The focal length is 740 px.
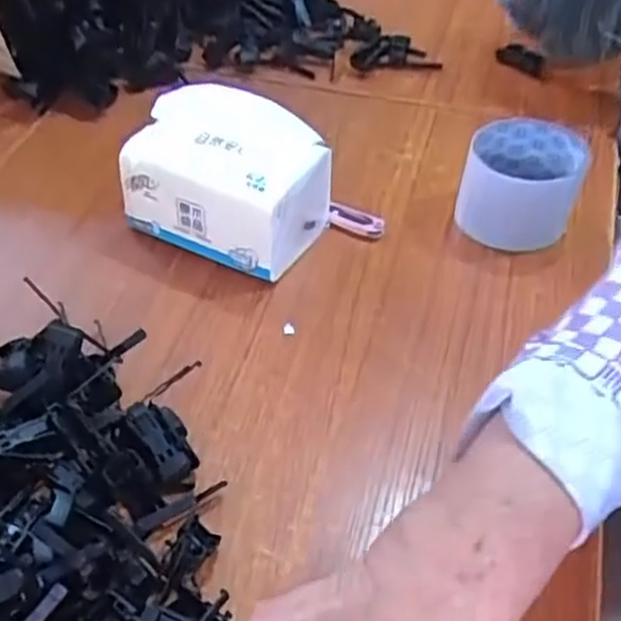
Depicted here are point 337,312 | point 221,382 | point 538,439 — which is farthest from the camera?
point 337,312

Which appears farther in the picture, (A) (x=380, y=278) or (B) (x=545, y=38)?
(B) (x=545, y=38)

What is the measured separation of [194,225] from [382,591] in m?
0.343

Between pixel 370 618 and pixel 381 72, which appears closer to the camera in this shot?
pixel 370 618

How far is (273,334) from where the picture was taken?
50.6 centimetres

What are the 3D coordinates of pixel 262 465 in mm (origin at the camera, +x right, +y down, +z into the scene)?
(-28, 92, 425)

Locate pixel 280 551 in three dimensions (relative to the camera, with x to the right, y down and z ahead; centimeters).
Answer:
(-1.6, 13.0, 38.4)

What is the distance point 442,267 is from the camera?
0.568m

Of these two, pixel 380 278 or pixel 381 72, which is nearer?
pixel 380 278

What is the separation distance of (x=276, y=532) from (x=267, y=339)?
0.148 metres

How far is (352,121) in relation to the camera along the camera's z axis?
69.5 centimetres

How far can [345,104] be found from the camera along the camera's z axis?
2.363ft

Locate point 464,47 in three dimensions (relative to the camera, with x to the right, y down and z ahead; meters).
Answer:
(0.147, -0.253, 0.771)

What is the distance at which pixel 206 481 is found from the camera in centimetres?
41.5

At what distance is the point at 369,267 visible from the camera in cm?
55.7

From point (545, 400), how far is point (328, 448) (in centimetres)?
17.2

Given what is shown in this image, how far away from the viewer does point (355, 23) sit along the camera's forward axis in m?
0.802

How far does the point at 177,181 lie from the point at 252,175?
5.6cm

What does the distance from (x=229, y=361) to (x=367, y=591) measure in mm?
249

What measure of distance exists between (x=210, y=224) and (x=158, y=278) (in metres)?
0.056

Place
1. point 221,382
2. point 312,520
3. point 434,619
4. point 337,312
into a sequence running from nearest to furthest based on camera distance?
point 434,619
point 312,520
point 221,382
point 337,312

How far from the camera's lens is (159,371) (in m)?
0.470

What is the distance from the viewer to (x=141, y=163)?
522mm
